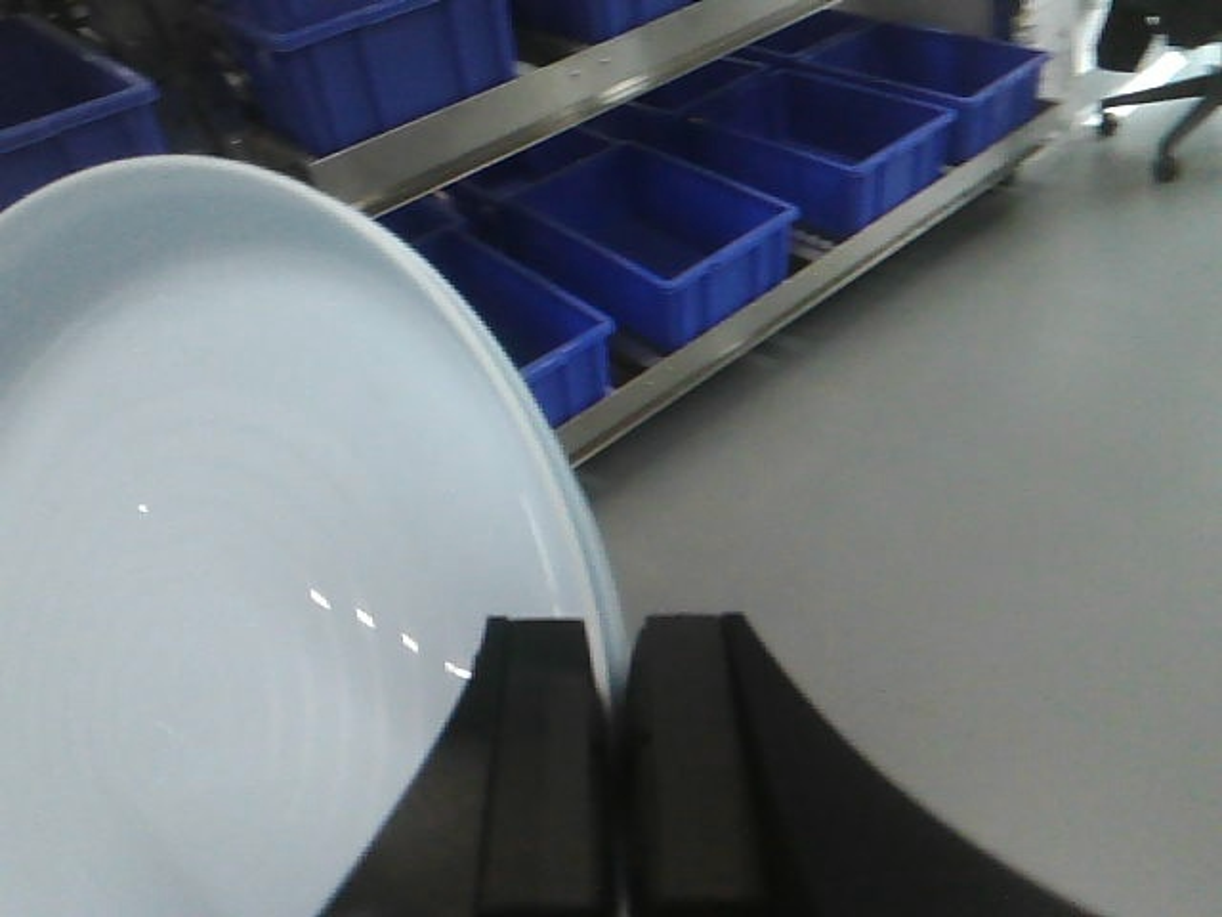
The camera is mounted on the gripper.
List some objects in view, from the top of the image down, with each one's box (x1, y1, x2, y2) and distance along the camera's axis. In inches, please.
blue plastic bin: [225, 0, 516, 155]; 45.5 in
blue plastic bin: [0, 17, 166, 208]; 48.5 in
blue plastic bin: [804, 25, 1048, 162]; 79.7 in
blue plastic bin: [695, 71, 953, 241]; 85.5 in
blue plastic bin: [500, 145, 796, 352]; 78.5 in
blue plastic bin: [420, 233, 615, 426]; 63.6 in

